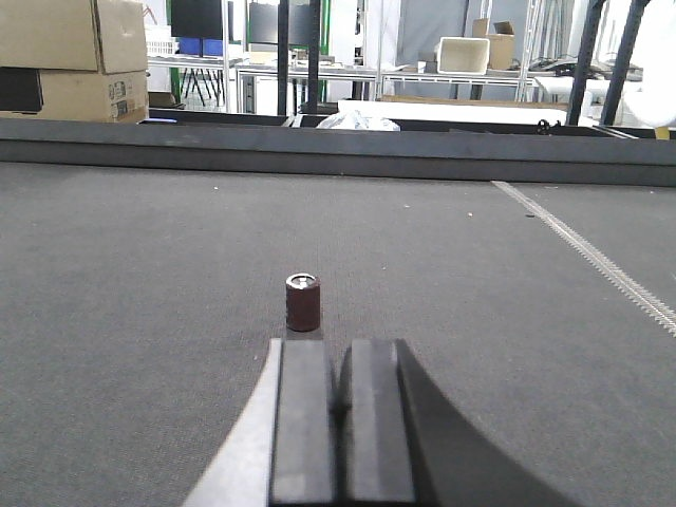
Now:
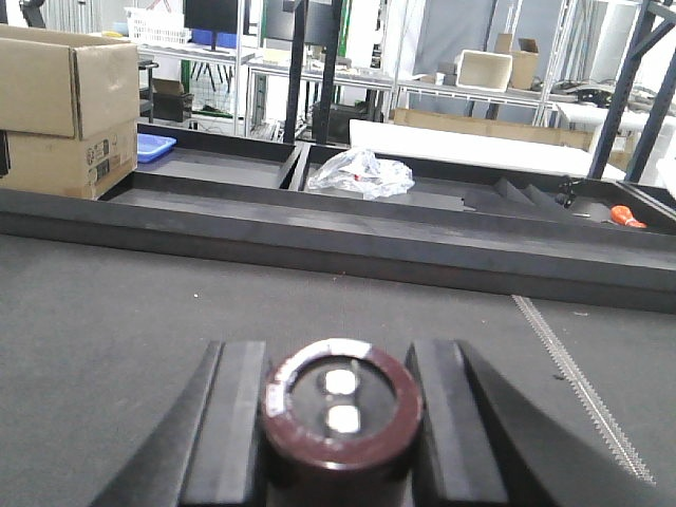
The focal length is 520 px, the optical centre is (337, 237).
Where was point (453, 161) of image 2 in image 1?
[437, 119]
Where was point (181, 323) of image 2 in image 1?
[206, 202]
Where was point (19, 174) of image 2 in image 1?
[51, 109]
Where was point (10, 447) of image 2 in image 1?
[81, 259]
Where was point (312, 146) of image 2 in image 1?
[304, 116]
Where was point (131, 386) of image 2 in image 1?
[172, 230]
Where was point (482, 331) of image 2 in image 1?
[465, 198]
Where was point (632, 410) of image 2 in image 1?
[593, 230]
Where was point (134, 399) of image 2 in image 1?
[176, 236]
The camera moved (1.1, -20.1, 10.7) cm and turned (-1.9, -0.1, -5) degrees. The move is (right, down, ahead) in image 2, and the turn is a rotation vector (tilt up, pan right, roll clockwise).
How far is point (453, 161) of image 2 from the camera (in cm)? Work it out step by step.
Match in image 1: (437, 119)
Lens distortion: small
With the camera's turn undone = (437, 119) rotated by (1.9, 0.1, 5) degrees = (449, 110)
Shift in y = 110 - 161 = -51 px
Pixels from centre = 110 - 237 = -127 px
Depth = (focal length · move down - pixels from centre · move ahead) / shift = (520 · (-20.1) - (-127) · 10.7) / (-51) = (-10452 - (-1358.9)) / (-51) = -9093.1 / (-51) = 178.3 cm
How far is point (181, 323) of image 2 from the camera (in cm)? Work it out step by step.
Match in image 1: (206, 202)
Lens distortion: small
With the camera's turn undone = (206, 202) rotated by (1.9, 0.1, 5) degrees = (211, 173)
Shift in y = 173 - 323 = -150 px
Pixels from centre = 173 - 237 = -64 px
Depth = (focal length · move down - pixels from centre · move ahead) / shift = (520 · (-20.1) - (-64) · 10.7) / (-150) = (-10452 - (-684.8)) / (-150) = -9767.2 / (-150) = 65.1 cm
